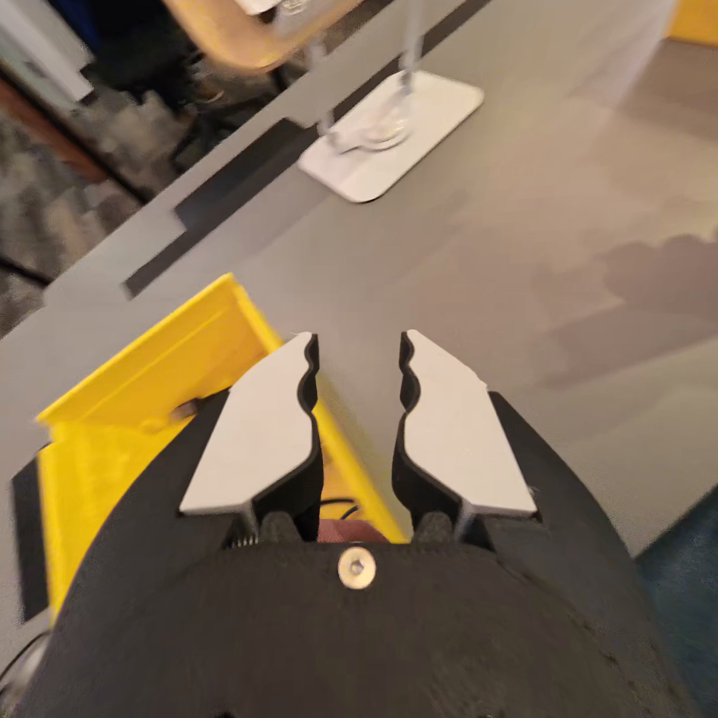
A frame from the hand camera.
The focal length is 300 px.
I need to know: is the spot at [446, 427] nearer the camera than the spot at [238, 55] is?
Yes

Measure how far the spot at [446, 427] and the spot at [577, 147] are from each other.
417 millimetres

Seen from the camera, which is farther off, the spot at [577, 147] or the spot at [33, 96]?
The spot at [33, 96]

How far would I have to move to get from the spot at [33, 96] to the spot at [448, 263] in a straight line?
1931 millimetres

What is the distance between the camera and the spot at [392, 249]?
353 millimetres

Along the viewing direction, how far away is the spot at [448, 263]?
325 millimetres

